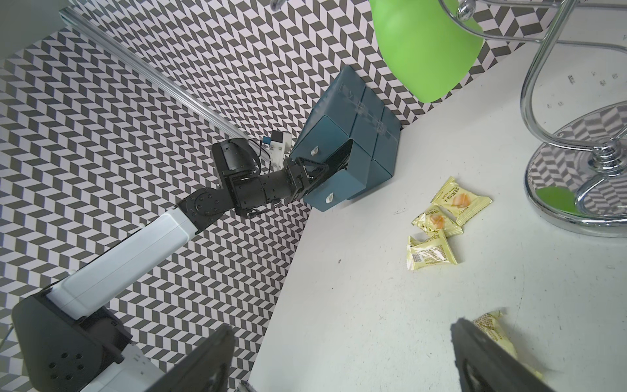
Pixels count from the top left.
Measured from the camera, the pale yellow cookie packet at <454, 198> is 345 millimeters away.
The side-to-side move that centers the gripper on the pale yellow cookie packet at <454, 198> is 194 millimeters right.
